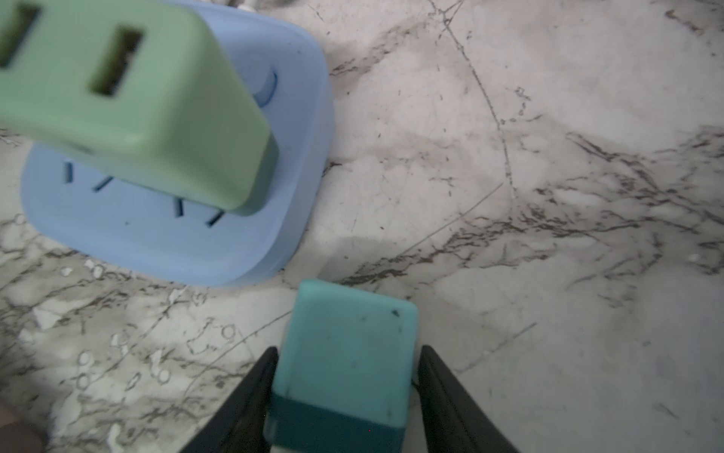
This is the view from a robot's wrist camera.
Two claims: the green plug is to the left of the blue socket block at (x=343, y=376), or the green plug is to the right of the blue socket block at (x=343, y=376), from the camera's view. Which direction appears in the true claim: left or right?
left
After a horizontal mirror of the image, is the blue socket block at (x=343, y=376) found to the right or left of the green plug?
left
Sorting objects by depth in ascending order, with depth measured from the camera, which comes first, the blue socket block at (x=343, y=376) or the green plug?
the green plug
